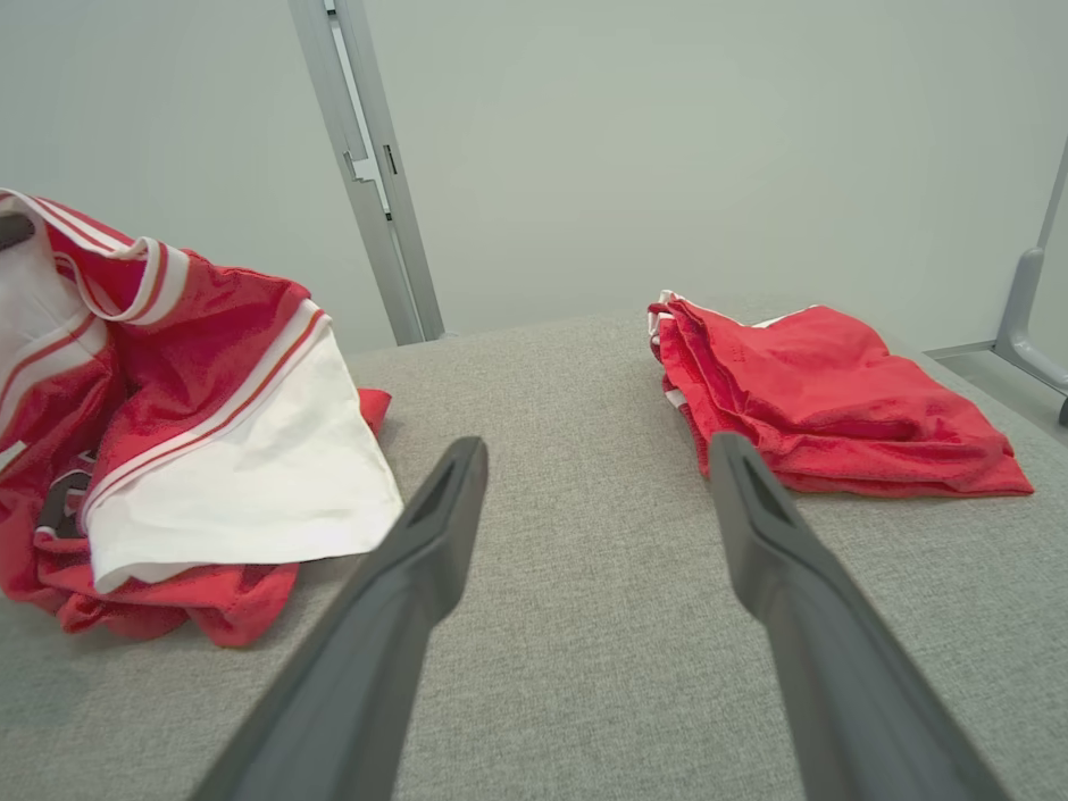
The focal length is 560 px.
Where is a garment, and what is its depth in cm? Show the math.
Location: (116, 353)
Endpoints: (26, 600), (237, 268)
Apparent span = √((237 - 26)² + (600 - 268)²) = 393 px
True span ≈ 17.5 cm
Distance = focal length × true span / apparent span = 560 × 17.5 / 393 = 24.9 cm
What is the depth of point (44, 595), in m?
0.237
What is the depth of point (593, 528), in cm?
27.1
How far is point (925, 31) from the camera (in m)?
0.710
